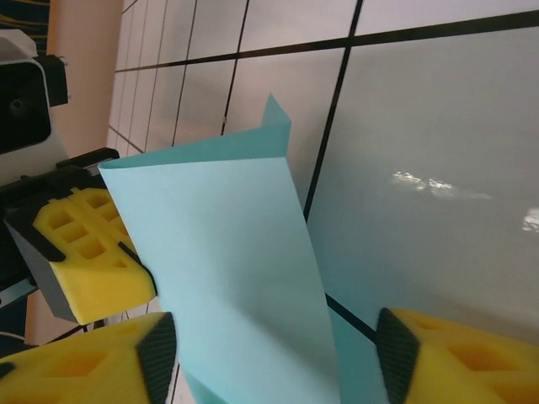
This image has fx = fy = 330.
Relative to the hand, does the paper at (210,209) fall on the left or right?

left

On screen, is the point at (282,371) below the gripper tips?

yes

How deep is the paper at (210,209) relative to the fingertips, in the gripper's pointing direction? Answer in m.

0.017

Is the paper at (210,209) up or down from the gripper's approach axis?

up

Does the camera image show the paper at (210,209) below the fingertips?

no

